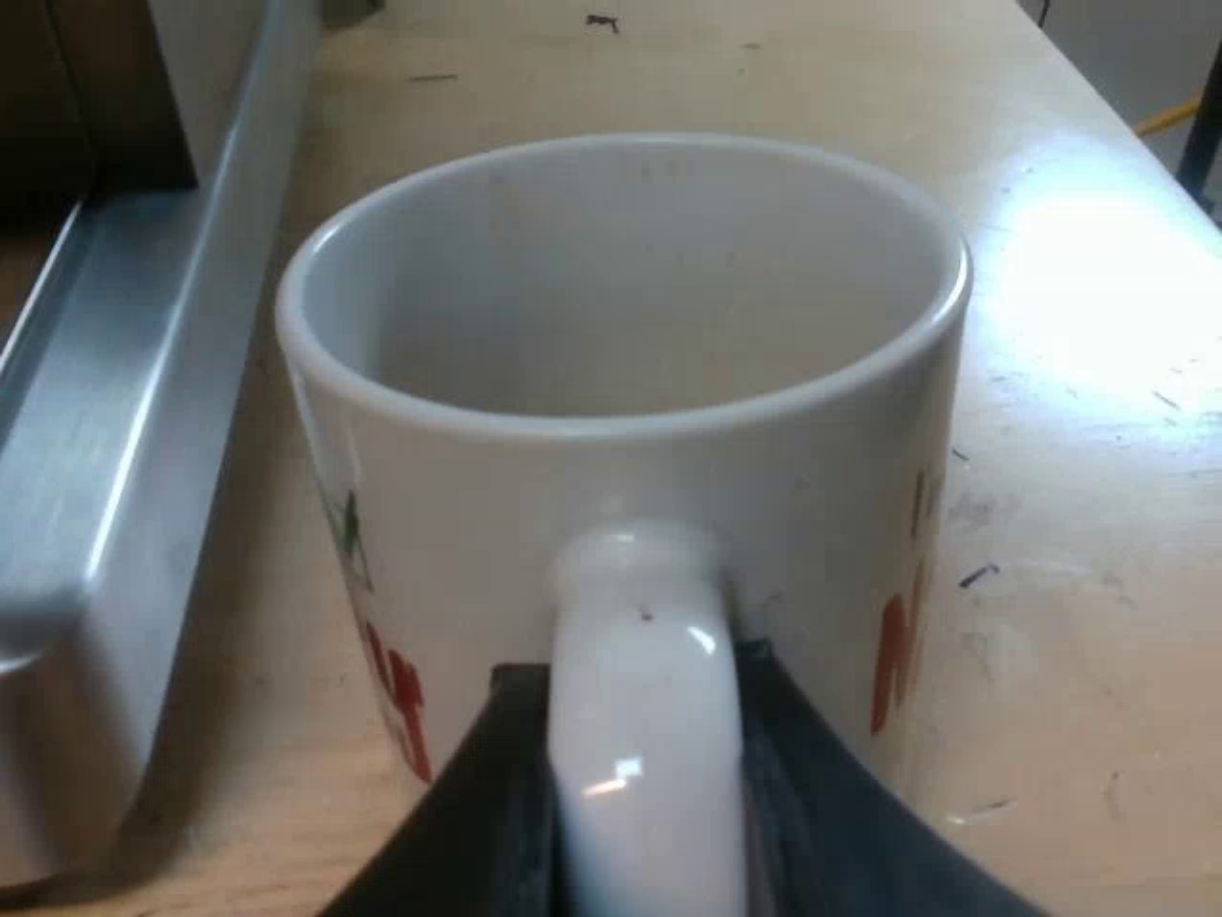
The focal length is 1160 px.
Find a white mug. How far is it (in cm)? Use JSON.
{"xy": [625, 381], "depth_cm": 19.0}
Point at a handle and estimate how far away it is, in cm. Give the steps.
Position in the image: (642, 707)
Edges: (548, 723), (738, 717)
Span in the image = sqrt((738 - 548)**2 + (723 - 717)**2) = 190 px
True span ~ 1.6 cm
Distance = focal length * true span / span in the image = 1160 * 1.6 / 190 = 9.8 cm
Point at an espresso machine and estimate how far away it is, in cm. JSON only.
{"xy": [149, 113], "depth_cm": 23.8}
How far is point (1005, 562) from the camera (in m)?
0.243
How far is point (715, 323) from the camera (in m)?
0.183
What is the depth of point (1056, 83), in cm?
41.1
